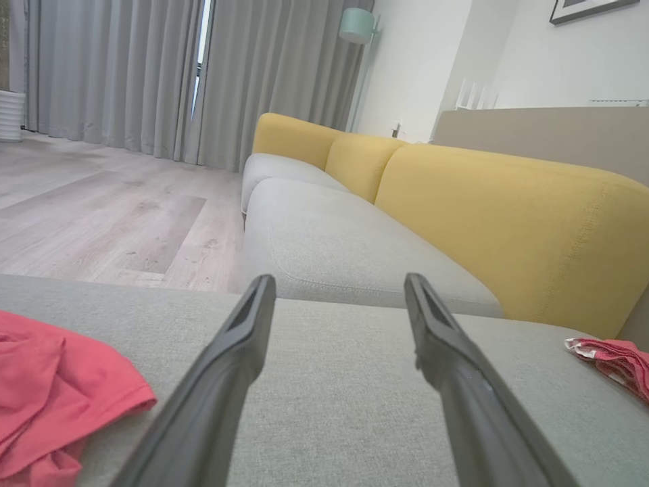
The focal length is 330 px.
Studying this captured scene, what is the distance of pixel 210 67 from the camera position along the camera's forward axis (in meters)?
3.143

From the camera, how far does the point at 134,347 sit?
274 mm

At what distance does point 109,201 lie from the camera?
1.737 meters

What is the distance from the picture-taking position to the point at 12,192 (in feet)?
4.967

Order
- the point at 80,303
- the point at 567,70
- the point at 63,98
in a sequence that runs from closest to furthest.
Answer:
the point at 80,303 < the point at 567,70 < the point at 63,98

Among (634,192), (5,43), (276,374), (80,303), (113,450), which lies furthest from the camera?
(5,43)

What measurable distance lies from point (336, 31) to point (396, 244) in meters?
3.160

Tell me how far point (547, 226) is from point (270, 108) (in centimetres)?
310.8

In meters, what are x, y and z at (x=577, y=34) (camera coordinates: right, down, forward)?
(1.114, -0.929, 1.406)

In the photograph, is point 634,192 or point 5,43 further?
point 5,43

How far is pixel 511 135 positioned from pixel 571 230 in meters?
0.761

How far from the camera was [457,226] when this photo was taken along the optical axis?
1031 mm

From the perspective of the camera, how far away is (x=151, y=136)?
3196mm

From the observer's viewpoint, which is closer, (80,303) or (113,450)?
(113,450)

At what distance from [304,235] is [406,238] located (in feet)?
1.144

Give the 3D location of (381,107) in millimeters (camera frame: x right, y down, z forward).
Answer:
(457, -1083, 2661)

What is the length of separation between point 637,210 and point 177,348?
89.8 cm

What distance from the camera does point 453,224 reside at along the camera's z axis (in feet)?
3.439

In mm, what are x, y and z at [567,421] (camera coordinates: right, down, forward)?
(236, 173, 297)

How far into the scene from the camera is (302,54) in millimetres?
3261

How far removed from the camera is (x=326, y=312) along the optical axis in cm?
41.1

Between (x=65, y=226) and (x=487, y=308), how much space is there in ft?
4.992

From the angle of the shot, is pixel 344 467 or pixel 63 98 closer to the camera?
pixel 344 467
